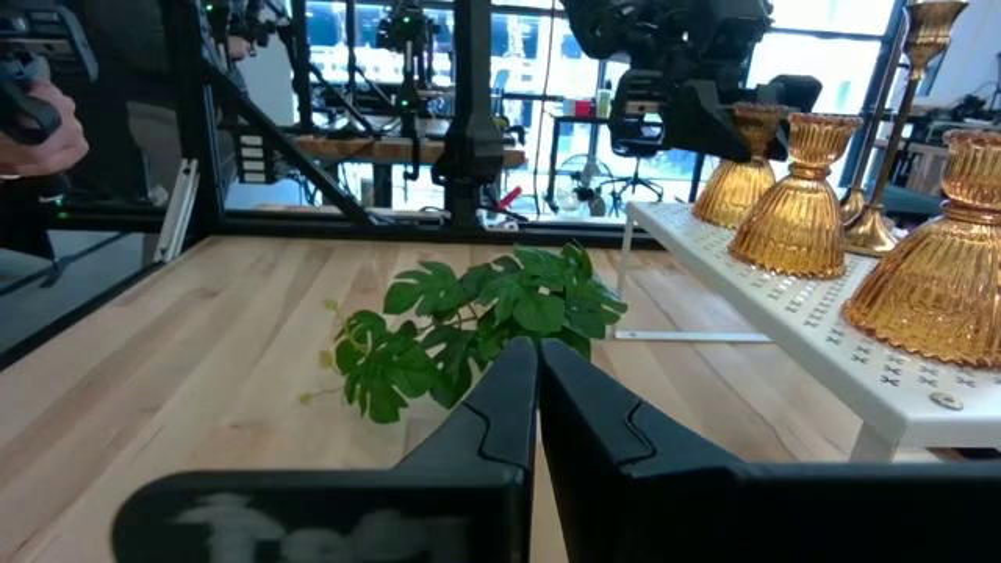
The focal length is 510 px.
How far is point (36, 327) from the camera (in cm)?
45.4
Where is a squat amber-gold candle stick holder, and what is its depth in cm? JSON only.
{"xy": [787, 241], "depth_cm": 30.1}
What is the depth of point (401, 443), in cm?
34.8
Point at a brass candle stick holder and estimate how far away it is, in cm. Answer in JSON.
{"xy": [923, 305], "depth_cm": 21.5}
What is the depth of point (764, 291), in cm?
27.4
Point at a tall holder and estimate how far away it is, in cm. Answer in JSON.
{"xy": [870, 241], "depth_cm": 34.9}
